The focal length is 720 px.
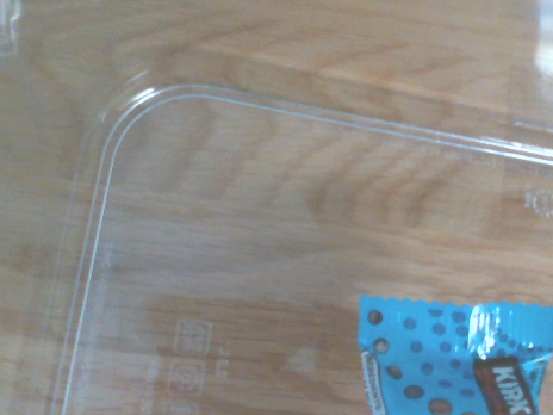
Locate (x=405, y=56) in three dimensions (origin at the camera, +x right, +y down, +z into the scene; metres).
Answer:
(0.035, -0.040, 0.193)

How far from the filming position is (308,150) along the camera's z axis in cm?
18.5

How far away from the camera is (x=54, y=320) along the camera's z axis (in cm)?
16.9

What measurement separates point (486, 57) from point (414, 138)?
3.2cm

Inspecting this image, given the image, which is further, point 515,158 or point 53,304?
point 515,158

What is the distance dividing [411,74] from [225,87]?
5.0 centimetres

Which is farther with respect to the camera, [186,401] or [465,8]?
[465,8]

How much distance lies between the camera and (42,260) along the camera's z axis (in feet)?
0.557

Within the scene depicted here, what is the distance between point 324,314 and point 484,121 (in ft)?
0.225

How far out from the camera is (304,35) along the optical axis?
0.617ft

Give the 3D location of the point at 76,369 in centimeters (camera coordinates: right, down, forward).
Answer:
(-4.6, 3.7, 16.8)

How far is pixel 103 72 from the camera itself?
6.97 inches

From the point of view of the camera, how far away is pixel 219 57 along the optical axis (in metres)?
0.183

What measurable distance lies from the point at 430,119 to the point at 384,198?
0.025m

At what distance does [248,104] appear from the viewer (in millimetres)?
183

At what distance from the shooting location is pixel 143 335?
172 mm

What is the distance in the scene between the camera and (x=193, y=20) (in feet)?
0.600

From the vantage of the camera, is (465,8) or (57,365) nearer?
(57,365)

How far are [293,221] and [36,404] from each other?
0.240 ft

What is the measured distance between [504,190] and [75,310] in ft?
0.376

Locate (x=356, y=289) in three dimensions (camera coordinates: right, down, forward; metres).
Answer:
(0.020, 0.021, 0.183)
